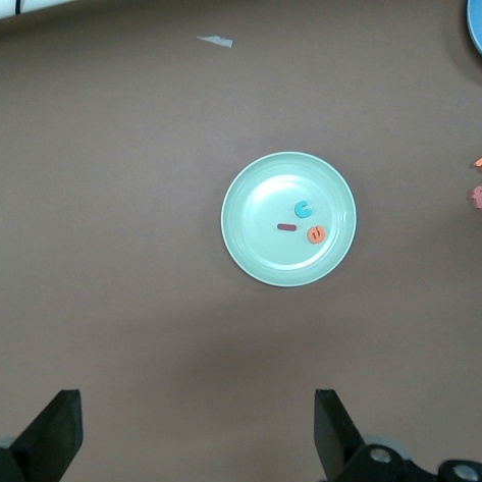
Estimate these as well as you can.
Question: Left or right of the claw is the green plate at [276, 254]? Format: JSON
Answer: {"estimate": "right"}

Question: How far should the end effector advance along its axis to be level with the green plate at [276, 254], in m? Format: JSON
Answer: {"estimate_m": 0.436}

